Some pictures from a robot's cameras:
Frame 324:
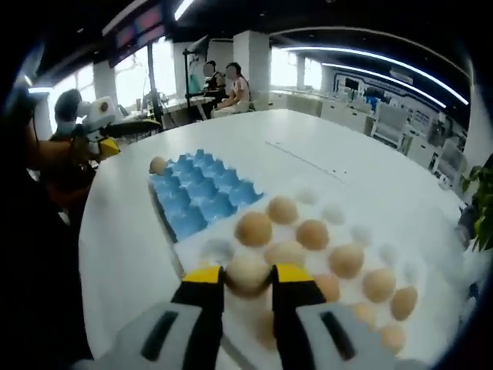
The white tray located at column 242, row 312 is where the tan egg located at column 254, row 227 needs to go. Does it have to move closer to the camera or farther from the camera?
closer

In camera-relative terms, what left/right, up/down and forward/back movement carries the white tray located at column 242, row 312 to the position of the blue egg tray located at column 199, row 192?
left by 0.076 m, up by 0.104 m, forward by 0.146 m

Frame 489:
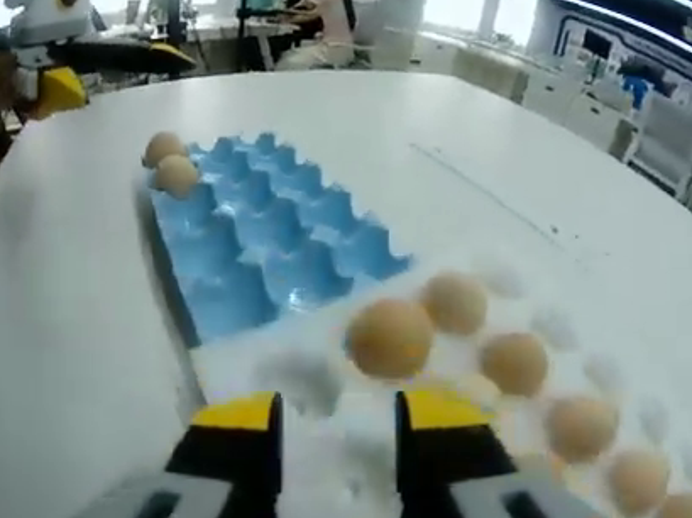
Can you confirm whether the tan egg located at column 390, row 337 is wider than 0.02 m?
yes

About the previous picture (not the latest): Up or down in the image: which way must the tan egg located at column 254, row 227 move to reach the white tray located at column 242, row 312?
down

